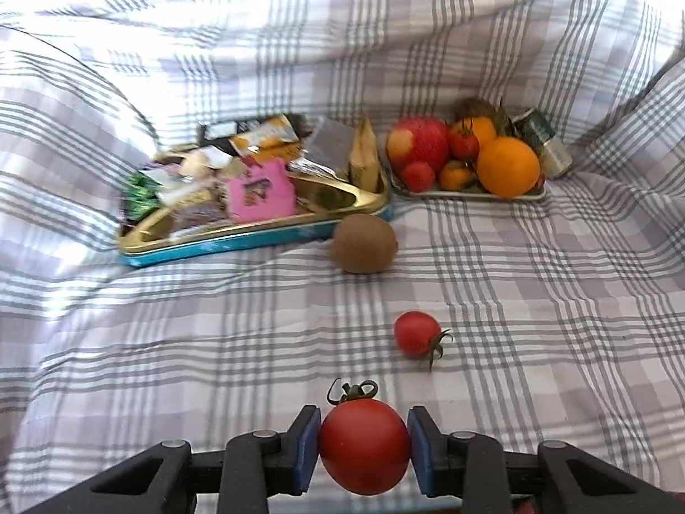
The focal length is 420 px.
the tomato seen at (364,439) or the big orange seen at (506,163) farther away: The big orange.
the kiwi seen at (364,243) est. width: 5.7 cm.
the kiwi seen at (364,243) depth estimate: 35.2 cm.
